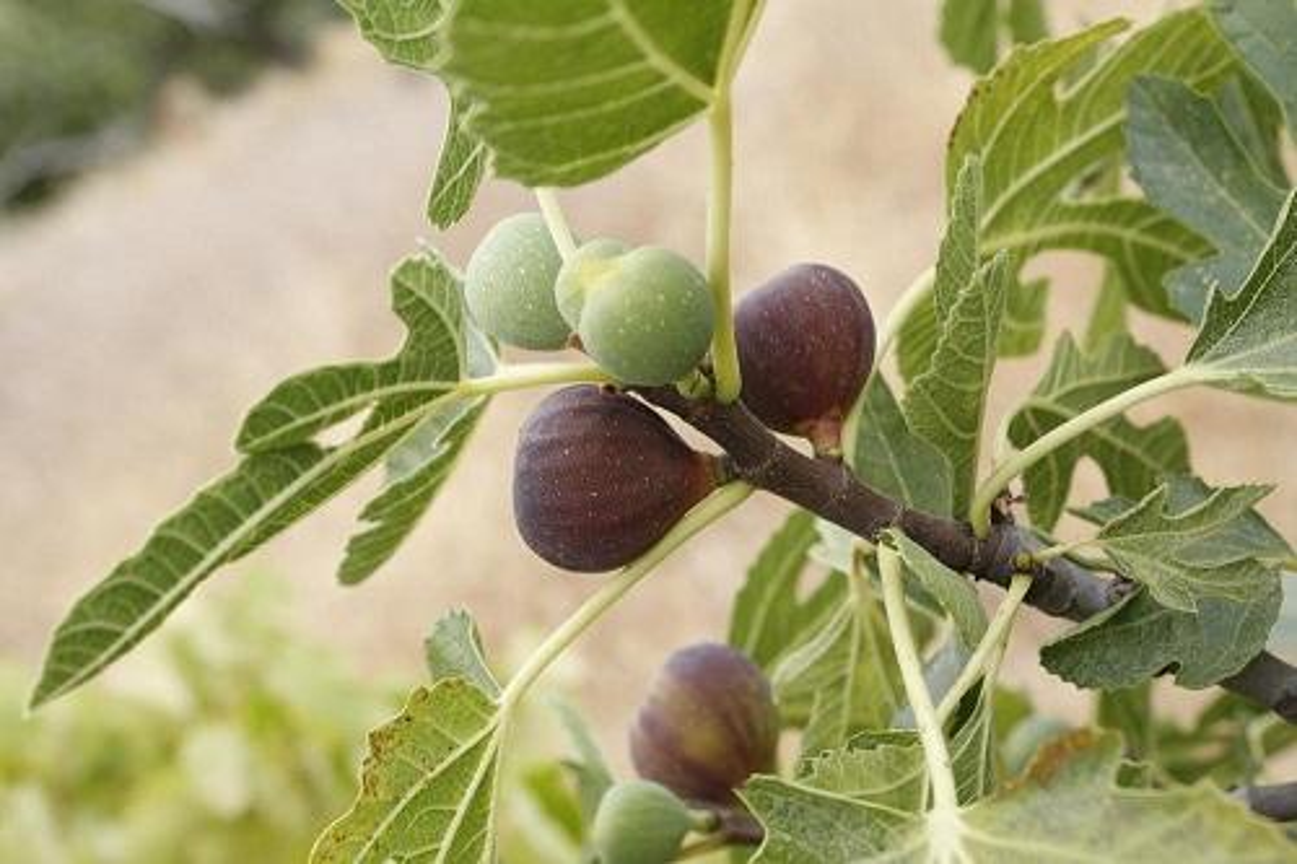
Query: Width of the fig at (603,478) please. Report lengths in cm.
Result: About 4.4 cm, judging by the image.
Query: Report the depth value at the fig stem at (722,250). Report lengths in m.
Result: 0.602 m or so.
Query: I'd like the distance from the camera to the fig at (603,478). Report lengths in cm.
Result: Looks like 64.2 cm.
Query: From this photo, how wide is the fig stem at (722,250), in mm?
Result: About 4 mm.
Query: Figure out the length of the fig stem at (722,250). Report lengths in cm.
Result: That's around 7.0 cm.
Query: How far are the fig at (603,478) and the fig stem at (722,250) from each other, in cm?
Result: Approximately 7.1 cm.
